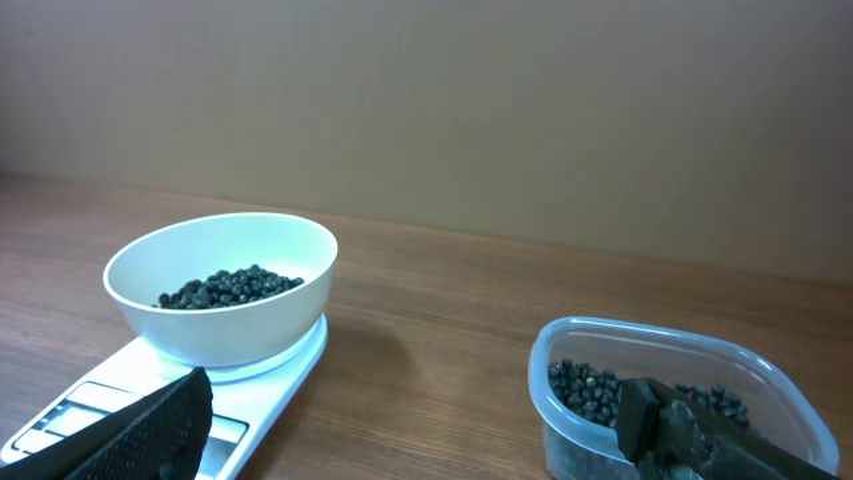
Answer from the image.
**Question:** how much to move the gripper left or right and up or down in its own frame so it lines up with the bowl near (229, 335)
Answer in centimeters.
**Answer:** Aligning the claw with the bowl near (229, 335) in gripper coordinates takes 12.6 centimeters to the left and 10.3 centimeters down.

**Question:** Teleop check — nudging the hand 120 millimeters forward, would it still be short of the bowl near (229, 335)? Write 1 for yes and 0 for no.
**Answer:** 1

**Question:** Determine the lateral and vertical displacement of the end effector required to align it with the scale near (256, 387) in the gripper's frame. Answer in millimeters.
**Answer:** It's 123 millimeters to the left and 160 millimeters down.

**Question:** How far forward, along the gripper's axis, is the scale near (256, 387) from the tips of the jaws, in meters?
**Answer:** Roughly 0.170 meters ahead of the tips.

